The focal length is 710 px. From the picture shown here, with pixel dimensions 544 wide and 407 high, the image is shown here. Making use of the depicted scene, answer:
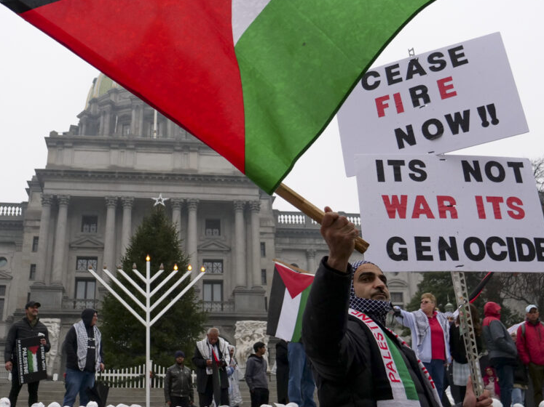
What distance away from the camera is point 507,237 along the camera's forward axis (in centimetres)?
488

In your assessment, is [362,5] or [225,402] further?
[225,402]

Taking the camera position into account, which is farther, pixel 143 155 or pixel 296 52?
pixel 143 155

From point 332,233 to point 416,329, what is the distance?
7.91m

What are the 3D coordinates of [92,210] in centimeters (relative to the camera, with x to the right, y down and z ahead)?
(-1372, 53, 5390)

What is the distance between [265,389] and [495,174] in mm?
8884

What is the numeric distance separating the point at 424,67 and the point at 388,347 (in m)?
2.88

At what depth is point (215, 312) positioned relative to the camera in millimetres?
49658

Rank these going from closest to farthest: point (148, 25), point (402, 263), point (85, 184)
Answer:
1. point (148, 25)
2. point (402, 263)
3. point (85, 184)

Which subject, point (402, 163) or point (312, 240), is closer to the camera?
point (402, 163)

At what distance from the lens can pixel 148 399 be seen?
1235 centimetres

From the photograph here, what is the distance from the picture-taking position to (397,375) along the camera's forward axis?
9.94 feet

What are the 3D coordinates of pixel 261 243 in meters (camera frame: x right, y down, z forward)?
(-0.93, 3.27, 58.88)

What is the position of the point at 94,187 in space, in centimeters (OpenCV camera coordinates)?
(-1337, -118, 5295)

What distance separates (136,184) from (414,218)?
50061 millimetres

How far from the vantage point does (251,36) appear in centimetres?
355

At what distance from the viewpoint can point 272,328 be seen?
13566mm

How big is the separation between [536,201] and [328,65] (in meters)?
2.20

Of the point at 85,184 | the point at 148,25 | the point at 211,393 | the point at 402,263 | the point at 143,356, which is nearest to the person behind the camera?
the point at 148,25

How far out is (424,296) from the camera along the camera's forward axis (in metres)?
10.9

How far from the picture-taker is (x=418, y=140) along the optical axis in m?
5.21

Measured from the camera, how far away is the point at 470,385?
3.62 meters

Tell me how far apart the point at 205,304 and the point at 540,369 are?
40.4 meters
